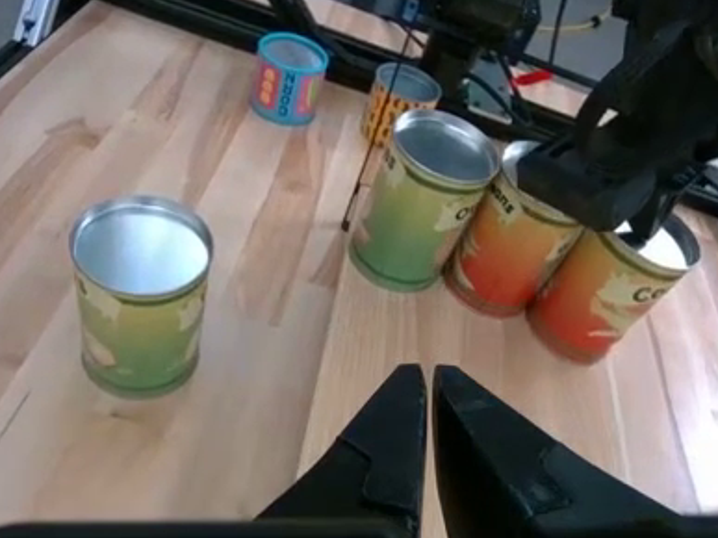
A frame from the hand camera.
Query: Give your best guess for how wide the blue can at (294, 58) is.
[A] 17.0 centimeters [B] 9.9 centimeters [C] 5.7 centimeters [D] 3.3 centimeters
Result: [C]
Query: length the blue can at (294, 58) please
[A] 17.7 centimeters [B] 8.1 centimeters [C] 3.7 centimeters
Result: [B]
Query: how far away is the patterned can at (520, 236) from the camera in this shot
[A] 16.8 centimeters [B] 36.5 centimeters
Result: [B]
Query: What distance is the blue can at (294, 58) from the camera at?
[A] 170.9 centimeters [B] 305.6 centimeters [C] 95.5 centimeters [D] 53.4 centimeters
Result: [D]
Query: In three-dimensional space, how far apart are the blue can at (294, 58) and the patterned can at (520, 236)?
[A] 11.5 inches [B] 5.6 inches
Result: [A]
